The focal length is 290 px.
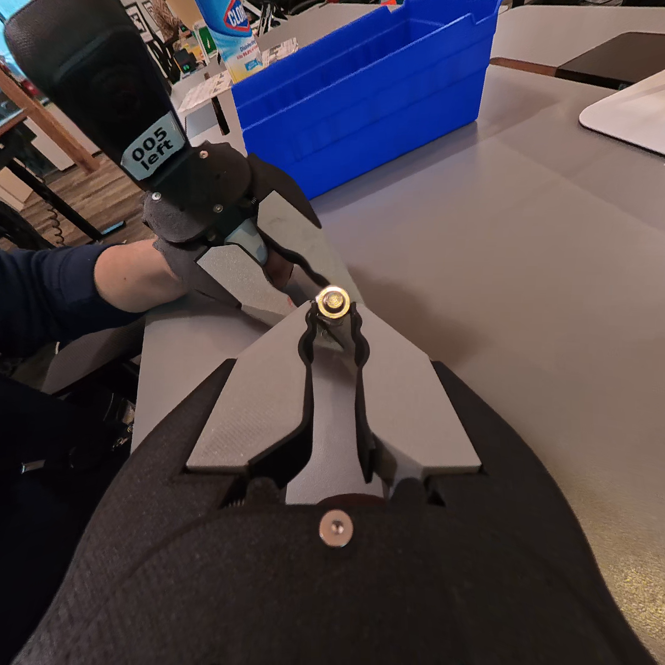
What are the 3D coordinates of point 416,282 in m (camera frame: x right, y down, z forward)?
(0.072, -0.043, 0.245)

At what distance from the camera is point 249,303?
166 millimetres

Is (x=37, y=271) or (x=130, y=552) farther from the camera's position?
(x=37, y=271)

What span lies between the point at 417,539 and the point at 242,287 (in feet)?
0.49

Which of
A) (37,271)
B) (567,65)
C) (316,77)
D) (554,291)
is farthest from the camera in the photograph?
(316,77)

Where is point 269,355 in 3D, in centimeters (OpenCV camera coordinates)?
(-2.1, 0.8, 9.7)

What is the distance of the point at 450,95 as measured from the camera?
0.32 metres

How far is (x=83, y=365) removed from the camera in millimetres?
441

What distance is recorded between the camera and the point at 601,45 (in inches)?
14.17

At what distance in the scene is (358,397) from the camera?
0.267 ft

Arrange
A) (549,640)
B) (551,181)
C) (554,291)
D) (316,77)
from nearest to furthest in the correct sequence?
(549,640) → (554,291) → (551,181) → (316,77)

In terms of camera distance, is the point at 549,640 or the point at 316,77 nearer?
the point at 549,640

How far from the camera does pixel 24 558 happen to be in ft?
0.72

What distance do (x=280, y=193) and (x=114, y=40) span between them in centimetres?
9.0

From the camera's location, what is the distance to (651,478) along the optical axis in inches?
5.32

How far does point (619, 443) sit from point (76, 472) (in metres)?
0.42

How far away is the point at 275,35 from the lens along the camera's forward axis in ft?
3.79

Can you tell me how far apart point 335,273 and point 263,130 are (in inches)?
8.88

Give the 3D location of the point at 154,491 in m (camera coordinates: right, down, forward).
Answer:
(-0.037, 0.033, 0.059)

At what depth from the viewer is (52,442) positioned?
281 mm

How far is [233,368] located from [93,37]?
0.13 metres

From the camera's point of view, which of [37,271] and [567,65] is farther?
[567,65]

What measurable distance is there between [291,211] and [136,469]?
0.16m
